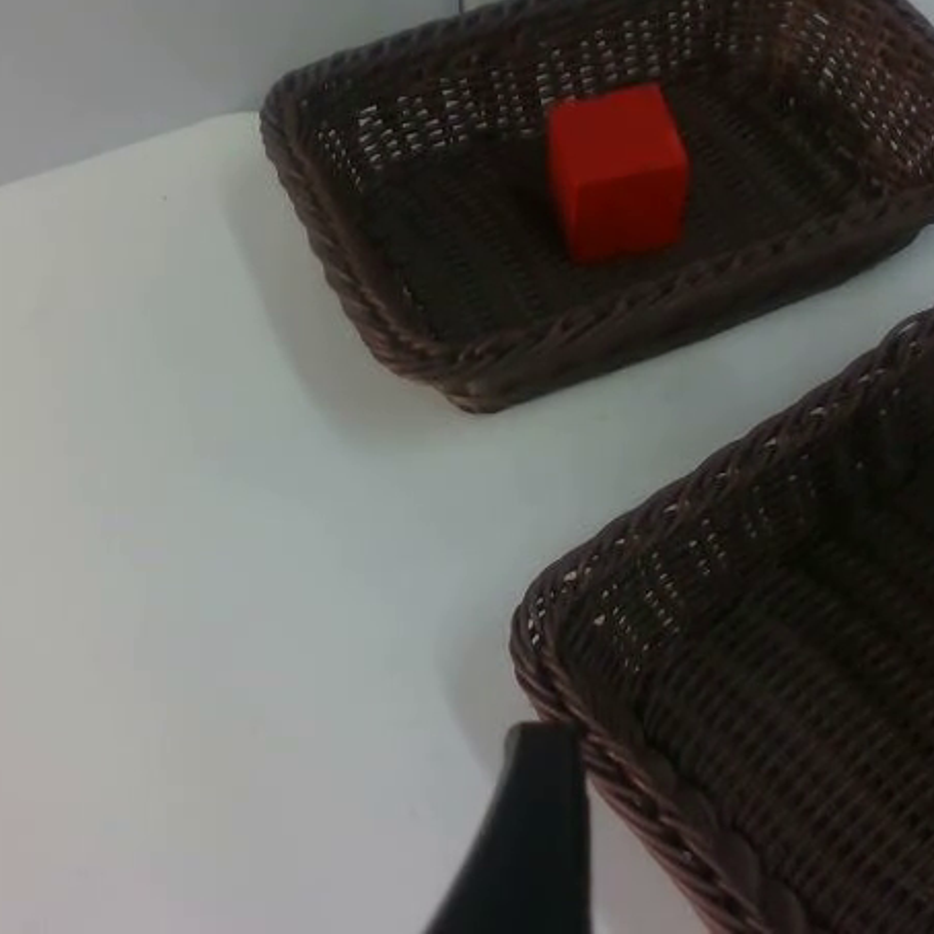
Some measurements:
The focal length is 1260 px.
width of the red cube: 0.059 m.
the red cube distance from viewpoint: 0.525 m.
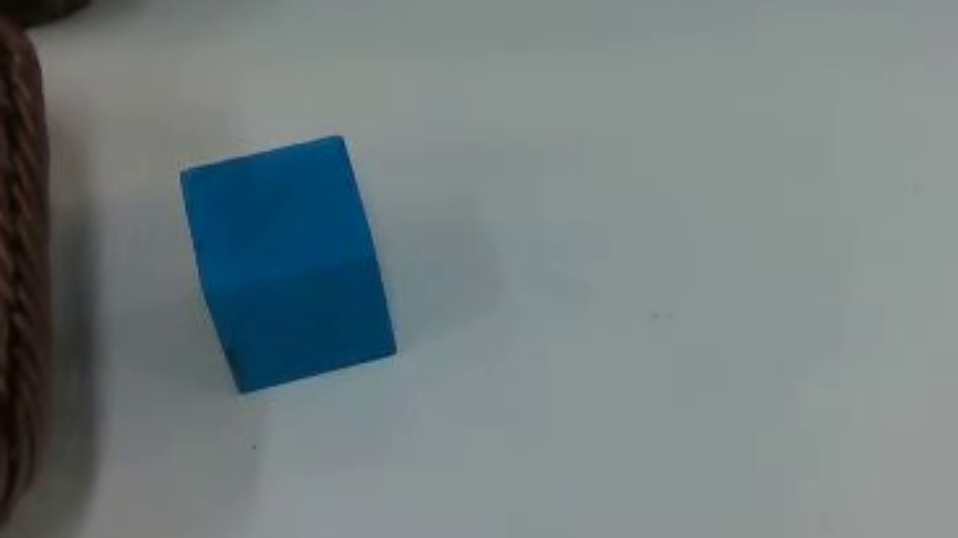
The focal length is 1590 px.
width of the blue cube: 0.047 m.
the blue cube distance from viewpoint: 0.448 m.
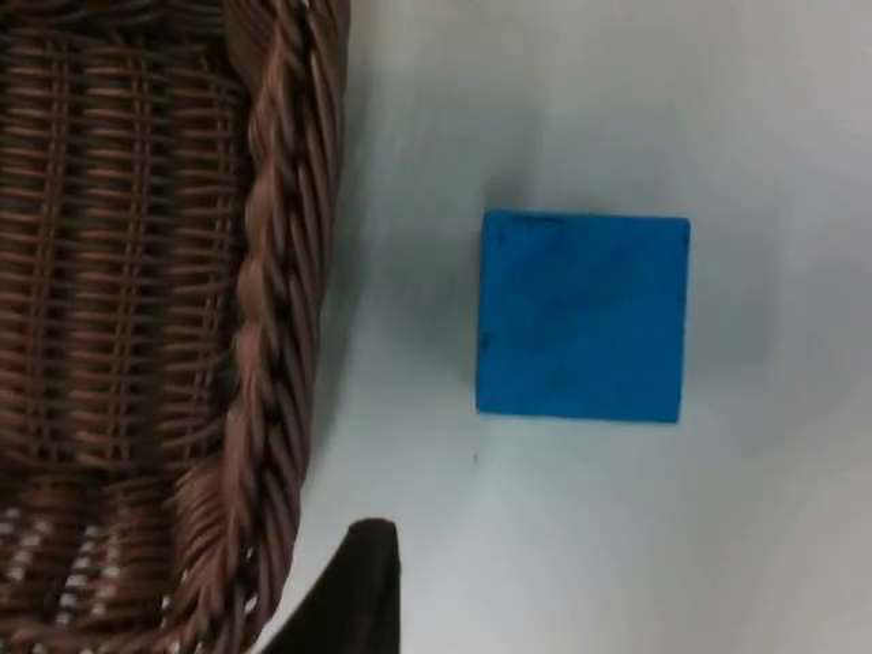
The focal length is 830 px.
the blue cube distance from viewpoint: 0.199 m.
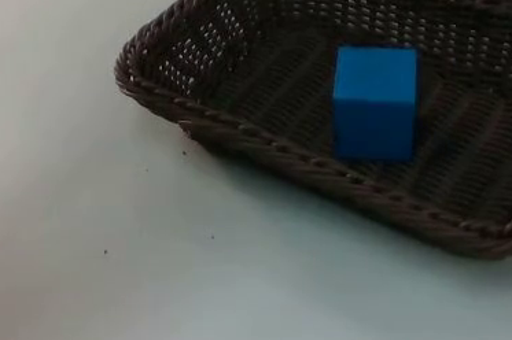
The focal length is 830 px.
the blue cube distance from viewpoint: 0.500 m.
